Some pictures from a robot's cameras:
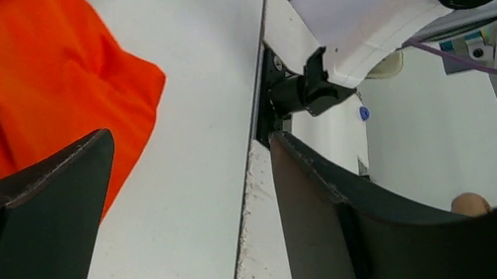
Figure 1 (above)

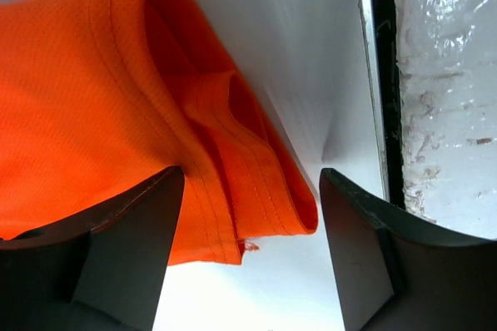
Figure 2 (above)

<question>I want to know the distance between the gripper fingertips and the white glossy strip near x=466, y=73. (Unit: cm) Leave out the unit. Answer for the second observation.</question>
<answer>9.5</answer>
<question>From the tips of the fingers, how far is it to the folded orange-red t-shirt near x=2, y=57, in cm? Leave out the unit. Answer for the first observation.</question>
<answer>18.7</answer>
